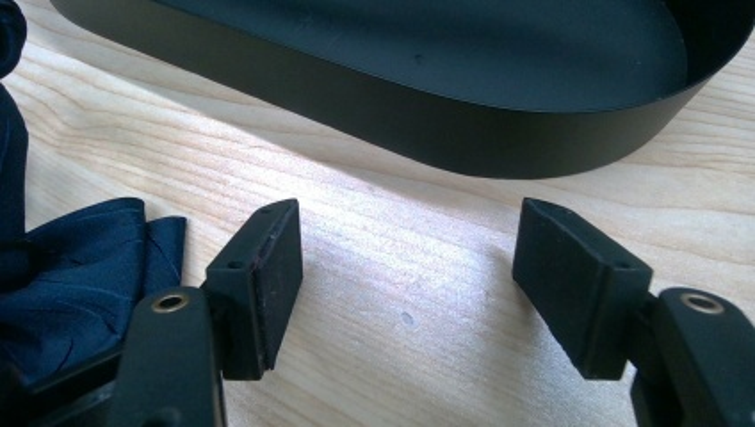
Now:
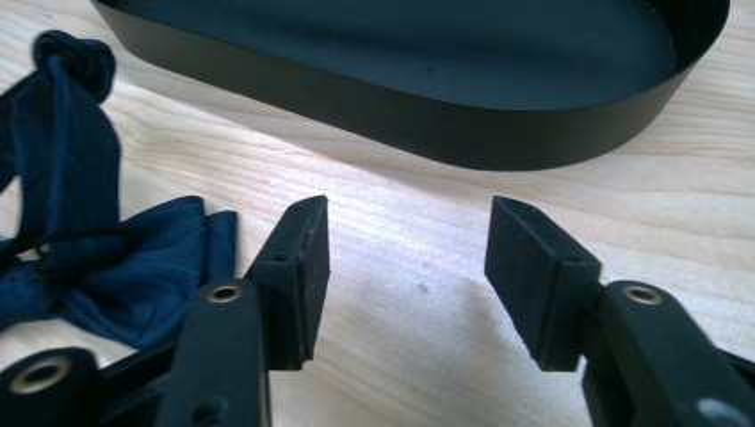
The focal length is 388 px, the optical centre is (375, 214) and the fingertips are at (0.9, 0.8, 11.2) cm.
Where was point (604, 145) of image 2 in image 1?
[614, 153]
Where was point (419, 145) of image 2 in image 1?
[407, 144]
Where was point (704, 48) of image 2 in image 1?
[731, 53]
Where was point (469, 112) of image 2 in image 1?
[469, 110]
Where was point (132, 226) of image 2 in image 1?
[46, 236]
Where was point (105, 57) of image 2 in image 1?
[9, 16]
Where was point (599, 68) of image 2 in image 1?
[605, 65]
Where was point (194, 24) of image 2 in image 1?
out of view
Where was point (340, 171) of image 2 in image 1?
[313, 172]
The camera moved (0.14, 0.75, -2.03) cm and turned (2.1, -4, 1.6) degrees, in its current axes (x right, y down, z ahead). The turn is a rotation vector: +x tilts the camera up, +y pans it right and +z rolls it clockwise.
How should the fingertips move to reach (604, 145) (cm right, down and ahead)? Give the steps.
Match in image 1: (614, 153)
Lens distortion: small
With the camera's turn undone = (614, 153) rotated by (-2.1, 4, -1.6) degrees = (650, 158)
Disparity in x = 650 - 604 = 46 px
Pixels from centre = 650 - 375 = 275 px
Depth = (focal length × move right - pixels from centre × move ahead) / disparity = (388 × 0.14 - 275 × (-2.03)) / 46 = (54.32 - (-558.25)) / 46 = 612.57 / 46 = 13.3 cm
Right of the camera = (x - centre x) × depth / focal length = (604 - 375) × 13.3 / 388 = 7.8 cm
Down from the camera = (y - centre y) × depth / focal length = (145 - 214) × 13.3 / 388 = -2.4 cm
Offset = (right, down, depth) - fingertips = (7.8, -2.4, 13.3) - (0.9, 0.8, 11.2) = (6.9, -3.2, 2.1) cm
Between the fingers? no
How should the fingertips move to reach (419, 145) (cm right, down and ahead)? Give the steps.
Match in image 1: (407, 144)
Lens distortion: small
With the camera's turn undone = (407, 144) rotated by (-2.1, 4, -1.6) degrees = (432, 157)
Disparity in x = 432 - 419 = 13 px
Pixels from centre = 432 - 375 = 57 px
Depth = (focal length × move right - pixels from centre × move ahead) / disparity = (388 × 0.14 - 57 × (-2.03)) / 13 = (54.32 - (-115.71)) / 13 = 170.03 / 13 = 13.1 cm
Right of the camera = (x - centre x) × depth / focal length = (419 - 375) × 13.1 / 388 = 1.5 cm
Down from the camera = (y - centre y) × depth / focal length = (145 - 214) × 13.1 / 388 = -2.3 cm
Offset = (right, down, depth) - fingertips = (1.5, -2.3, 13.1) - (0.9, 0.8, 11.2) = (0.6, -3.1, 1.9) cm
Between the fingers? no
